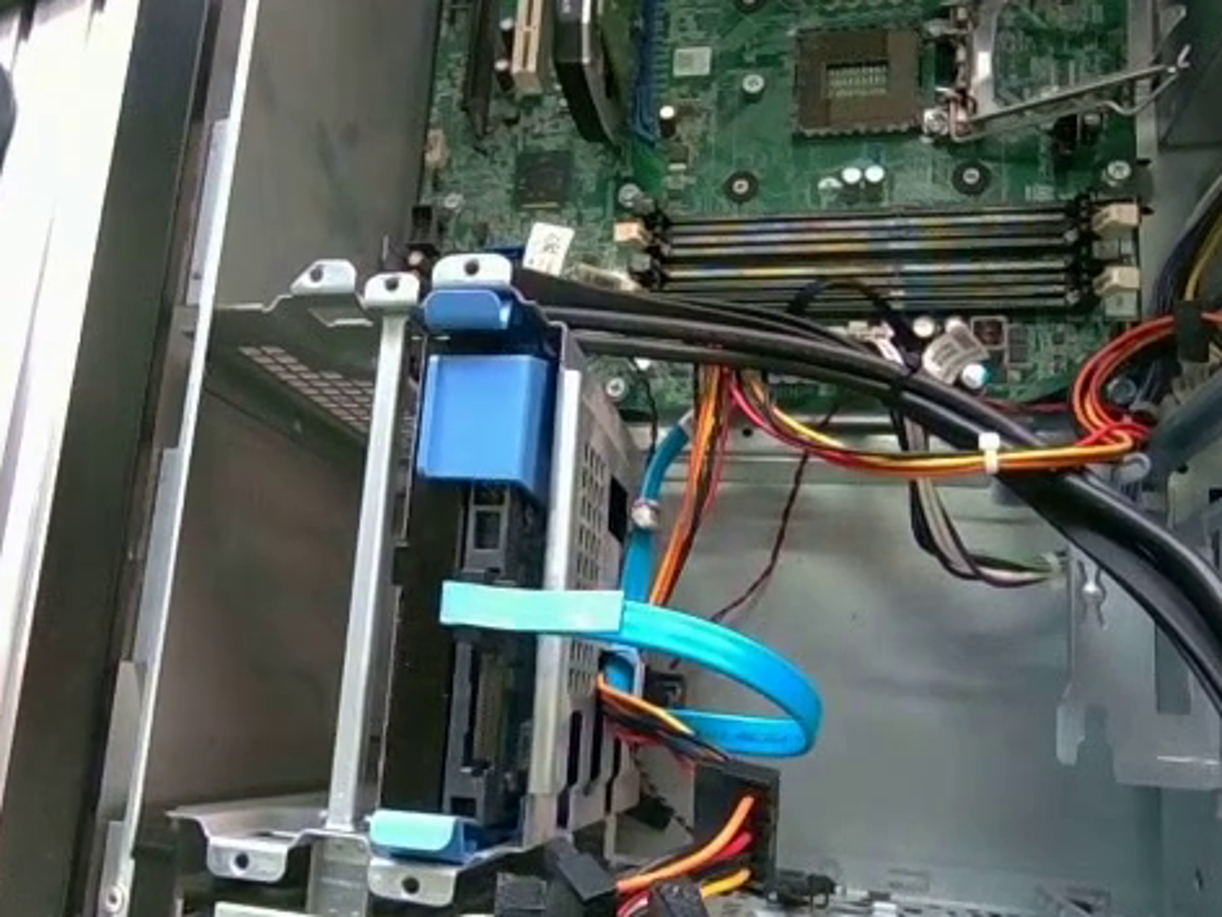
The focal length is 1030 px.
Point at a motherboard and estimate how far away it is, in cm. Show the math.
Location: (752, 94)
Endpoints: (433, 97), (1135, 148)
Span in the image = sqrt((1135 - 433)^2 + (148 - 97)^2) = 704 px
Physical span ≈ 24.5 cm
Depth = focal length * physical span / span in the image = 1030 * 24.5 / 704 = 35.8 cm
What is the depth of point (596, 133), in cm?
34.4
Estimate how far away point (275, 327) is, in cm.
24.1
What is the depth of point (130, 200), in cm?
22.2
